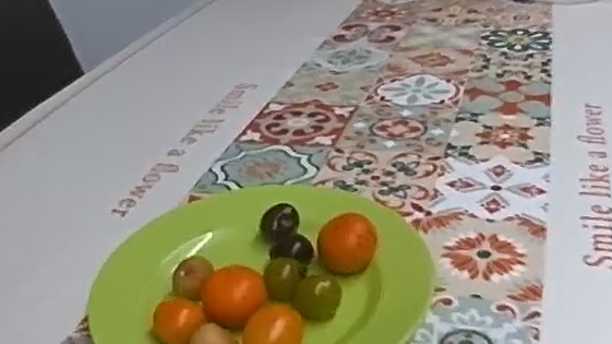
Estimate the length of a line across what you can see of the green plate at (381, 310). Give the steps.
Real size ≈ 21.7 cm
Opposite edges: (91, 327), (433, 270)
Size in the image = √((433 - 91)² + (327 - 270)²) = 347 px
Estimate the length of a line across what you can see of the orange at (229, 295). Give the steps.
Real size ≈ 3.9 cm
Opposite edges: (209, 317), (254, 270)
Size in the image = √((254 - 209)² + (317 - 270)²) = 65 px
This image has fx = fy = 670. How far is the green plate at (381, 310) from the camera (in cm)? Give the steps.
Distance from the camera = focal length · real size / size in the image = 670 · 21.7 / 347 = 41.9 cm
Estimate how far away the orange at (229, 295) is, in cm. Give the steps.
Distance from the camera = focal length · real size / size in the image = 670 · 3.9 / 65 = 40.2 cm
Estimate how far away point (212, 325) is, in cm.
36.9
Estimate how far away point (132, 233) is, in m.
0.512
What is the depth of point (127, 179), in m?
0.587
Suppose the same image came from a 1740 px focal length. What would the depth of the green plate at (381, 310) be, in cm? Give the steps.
Distance from the camera = focal length · real size / size in the image = 1740 · 21.7 / 347 = 108.8 cm
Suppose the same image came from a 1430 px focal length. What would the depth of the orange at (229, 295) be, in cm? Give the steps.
Distance from the camera = focal length · real size / size in the image = 1430 · 3.9 / 65 = 85.8 cm
